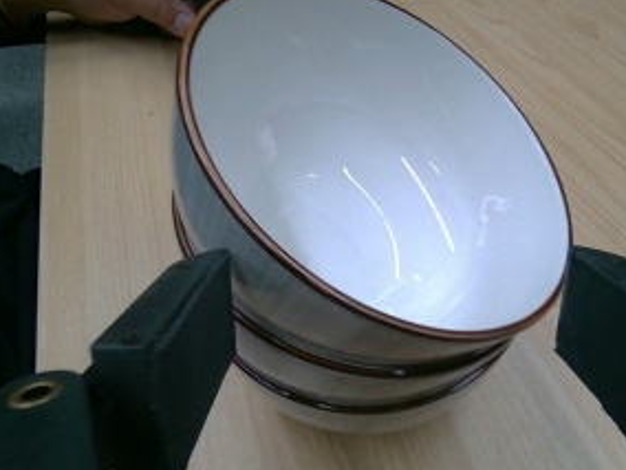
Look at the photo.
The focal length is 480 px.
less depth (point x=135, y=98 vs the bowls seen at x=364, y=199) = The bowls seen at x=364, y=199.
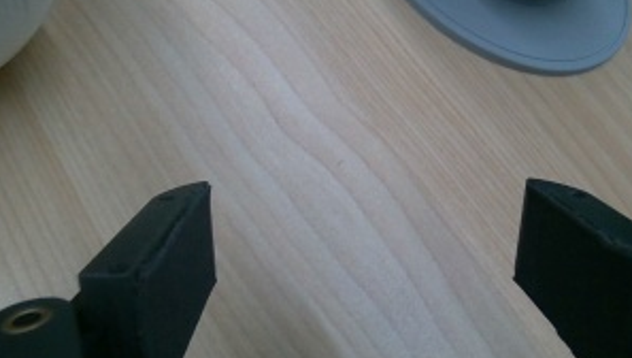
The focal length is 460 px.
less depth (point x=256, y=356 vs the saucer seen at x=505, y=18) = Point x=256, y=356.
